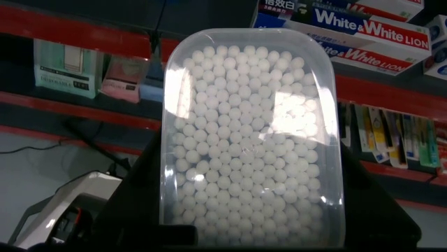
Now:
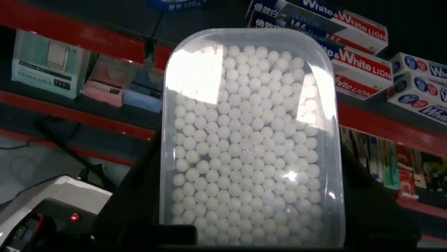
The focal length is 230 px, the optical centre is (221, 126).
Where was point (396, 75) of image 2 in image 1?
[435, 42]
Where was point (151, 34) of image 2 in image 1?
[156, 27]
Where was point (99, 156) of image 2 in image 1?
[125, 151]
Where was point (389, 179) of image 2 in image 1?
[427, 157]
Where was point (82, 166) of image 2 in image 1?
[110, 161]
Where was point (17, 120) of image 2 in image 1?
[47, 122]
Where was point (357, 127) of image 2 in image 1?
[386, 105]
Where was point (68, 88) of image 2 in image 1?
[87, 88]
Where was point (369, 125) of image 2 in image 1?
[402, 103]
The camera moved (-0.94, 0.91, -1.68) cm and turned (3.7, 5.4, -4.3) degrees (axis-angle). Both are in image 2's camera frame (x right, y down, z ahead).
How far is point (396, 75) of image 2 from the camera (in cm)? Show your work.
Match in image 1: (435, 42)
Lens distortion: small
Corrected for the turn = (435, 42) rotated by (-3.7, -5.4, 4.3) degrees = (399, 78)
Shift in x = 399 - 396 = 3 px, too small to triangulate
Depth: about 37.7 cm
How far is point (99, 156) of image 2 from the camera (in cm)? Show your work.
Match in image 1: (125, 151)
Lens distortion: small
Corrected for the turn = (125, 151) rotated by (-3.7, -5.4, 4.3) degrees = (95, 159)
Shift in x = 95 - 99 = -4 px, too small to triangulate
Depth: about 105.8 cm
